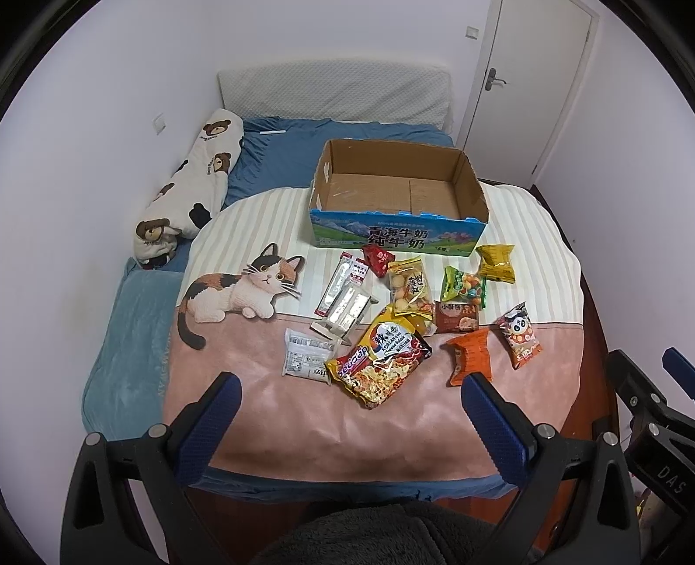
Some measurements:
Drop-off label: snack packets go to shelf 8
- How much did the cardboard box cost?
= Can't tell from the photo.
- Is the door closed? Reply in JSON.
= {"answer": "yes"}
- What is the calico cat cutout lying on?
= The calico cat cutout is lying on the striped and pink bed cover.
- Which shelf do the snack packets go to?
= The snack packets go to shelf 8.
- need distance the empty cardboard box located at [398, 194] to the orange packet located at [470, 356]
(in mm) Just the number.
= 393
